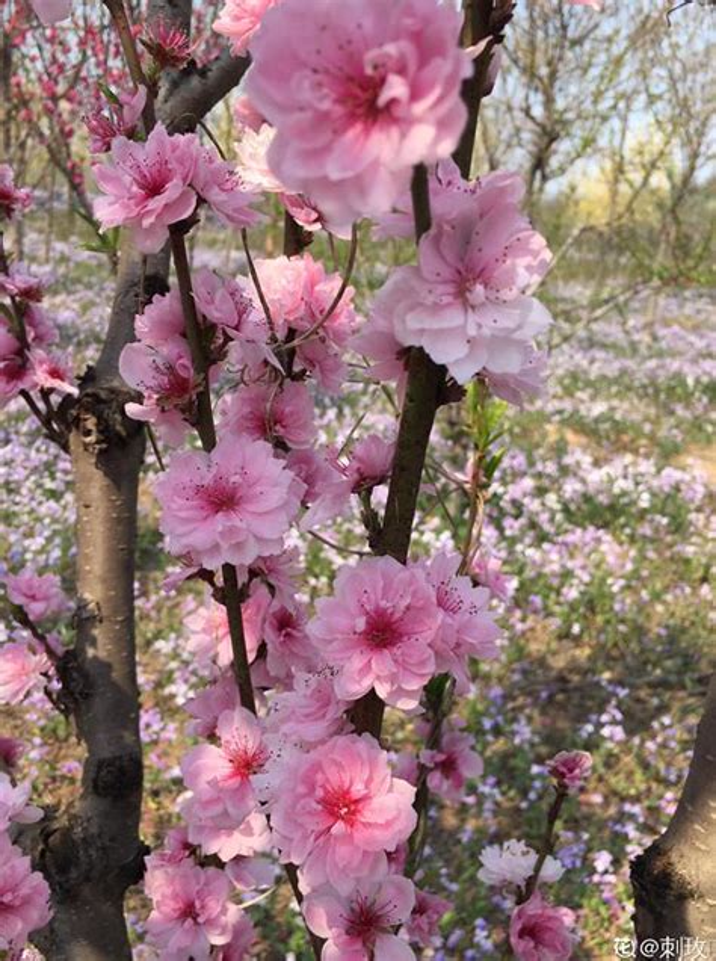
please estimate depth for the open blossom seen at column 472, row 293
A. 30.9 centimetres
B. 48.0 centimetres

A.

open gripper how much for the open blossom seen at column 472, row 293?
A. 6.2 centimetres
B. 3.0 centimetres
C. 4.3 centimetres

C.

